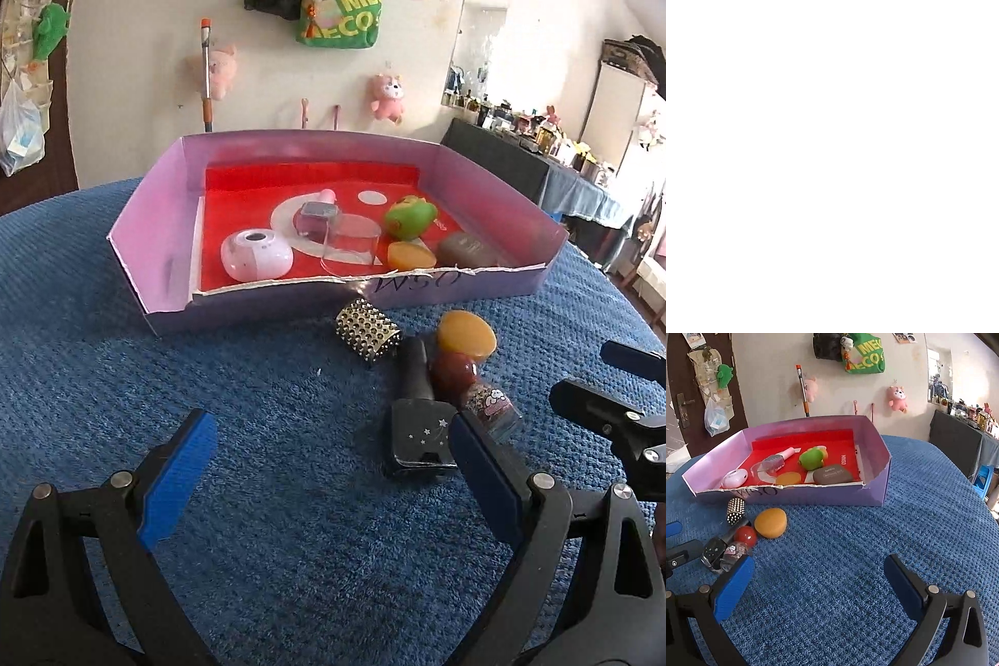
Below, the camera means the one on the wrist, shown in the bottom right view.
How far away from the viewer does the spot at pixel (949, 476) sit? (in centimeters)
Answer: Roughly 24.3 centimeters from the viewpoint.
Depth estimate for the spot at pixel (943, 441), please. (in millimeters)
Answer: Its depth is about 1037 millimeters.
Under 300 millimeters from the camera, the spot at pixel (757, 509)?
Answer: Yes
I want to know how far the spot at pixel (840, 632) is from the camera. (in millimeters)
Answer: About 86 millimeters.
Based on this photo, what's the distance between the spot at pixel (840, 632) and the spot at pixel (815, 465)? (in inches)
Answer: Close to 8.9 inches.
